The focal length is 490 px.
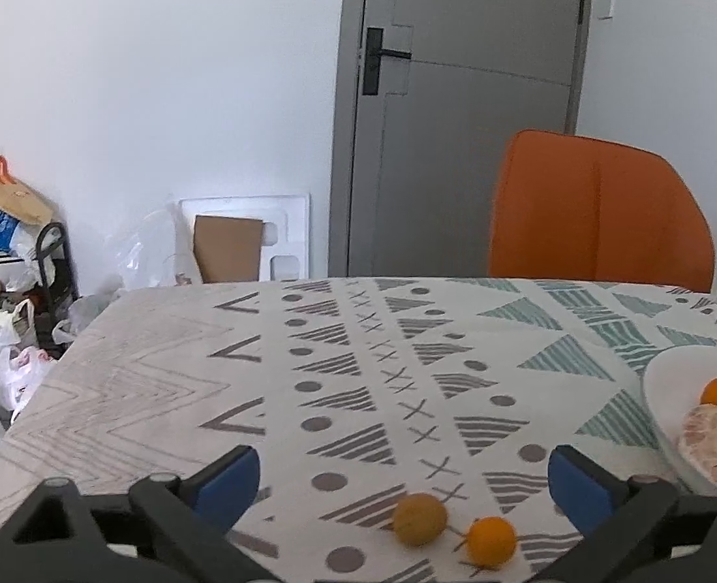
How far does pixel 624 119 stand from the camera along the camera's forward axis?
1341mm

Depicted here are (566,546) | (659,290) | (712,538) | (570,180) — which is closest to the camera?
(712,538)

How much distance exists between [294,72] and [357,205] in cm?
51.9

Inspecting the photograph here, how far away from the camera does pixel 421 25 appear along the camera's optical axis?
4.781ft

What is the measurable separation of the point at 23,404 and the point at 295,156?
3.890ft

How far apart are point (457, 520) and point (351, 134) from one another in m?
1.512

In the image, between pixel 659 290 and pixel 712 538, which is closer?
pixel 712 538

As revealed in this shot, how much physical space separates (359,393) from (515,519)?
0.449ft

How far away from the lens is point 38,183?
149.4 cm

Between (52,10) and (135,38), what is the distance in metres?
0.381

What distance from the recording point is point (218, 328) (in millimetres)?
404

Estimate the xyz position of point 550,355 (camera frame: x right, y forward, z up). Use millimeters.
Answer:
(157, 374, -51)

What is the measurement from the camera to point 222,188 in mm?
1621

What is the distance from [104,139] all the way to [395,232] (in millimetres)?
1112

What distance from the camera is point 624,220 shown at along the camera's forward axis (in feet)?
2.561

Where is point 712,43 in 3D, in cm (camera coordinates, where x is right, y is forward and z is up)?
(89.4, 89.9, 68.8)

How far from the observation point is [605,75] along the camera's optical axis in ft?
4.659

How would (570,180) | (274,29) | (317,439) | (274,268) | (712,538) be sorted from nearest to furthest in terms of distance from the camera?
1. (712,538)
2. (317,439)
3. (570,180)
4. (274,29)
5. (274,268)

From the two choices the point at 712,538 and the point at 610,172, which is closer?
the point at 712,538

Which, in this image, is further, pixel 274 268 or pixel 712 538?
pixel 274 268

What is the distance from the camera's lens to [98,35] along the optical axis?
1328 millimetres

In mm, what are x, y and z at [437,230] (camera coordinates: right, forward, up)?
(285, 1755, 224)

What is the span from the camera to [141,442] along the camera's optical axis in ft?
0.884
